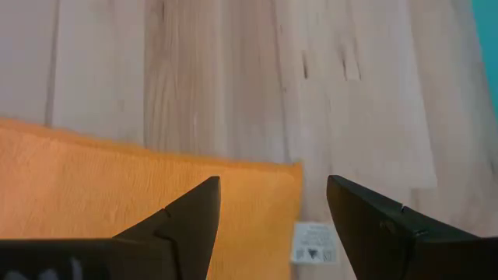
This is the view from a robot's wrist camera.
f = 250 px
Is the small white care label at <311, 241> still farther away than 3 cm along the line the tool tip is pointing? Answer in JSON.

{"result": false}

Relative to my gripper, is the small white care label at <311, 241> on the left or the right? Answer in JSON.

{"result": "right"}

